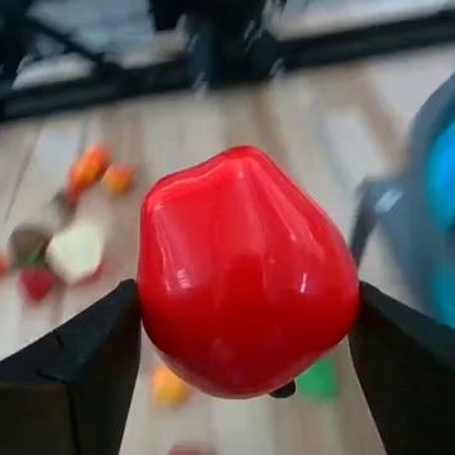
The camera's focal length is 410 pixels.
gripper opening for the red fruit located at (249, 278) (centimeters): 4.8
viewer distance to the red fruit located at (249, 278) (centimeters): 8.3
